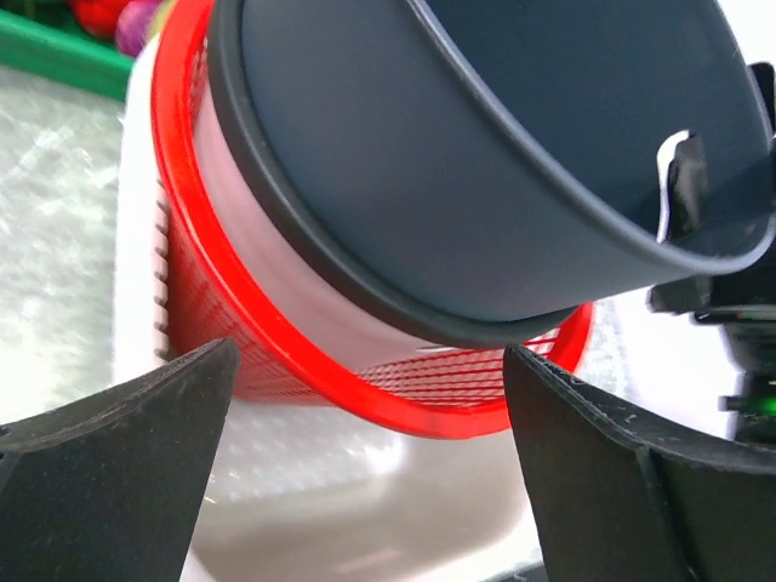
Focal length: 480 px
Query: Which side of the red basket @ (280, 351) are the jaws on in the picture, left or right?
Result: Right
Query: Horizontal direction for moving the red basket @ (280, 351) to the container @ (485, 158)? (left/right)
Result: Right
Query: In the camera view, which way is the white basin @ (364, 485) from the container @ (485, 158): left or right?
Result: Left
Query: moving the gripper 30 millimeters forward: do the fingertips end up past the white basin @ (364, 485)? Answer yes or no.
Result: No
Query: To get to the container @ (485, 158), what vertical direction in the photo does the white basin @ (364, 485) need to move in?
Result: Up
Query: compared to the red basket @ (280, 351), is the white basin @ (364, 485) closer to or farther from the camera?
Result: Farther
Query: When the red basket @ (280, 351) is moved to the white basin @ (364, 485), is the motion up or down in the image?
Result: Down
